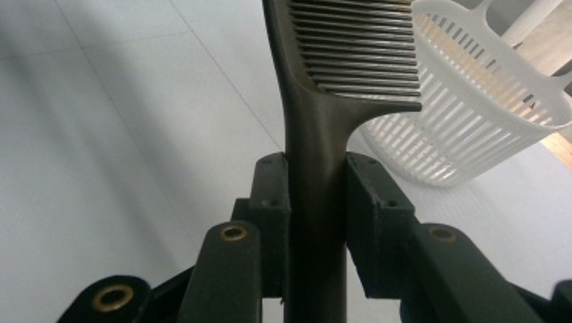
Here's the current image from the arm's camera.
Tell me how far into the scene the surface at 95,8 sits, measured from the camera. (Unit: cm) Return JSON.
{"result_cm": 27.9}
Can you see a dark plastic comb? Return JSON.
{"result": true}
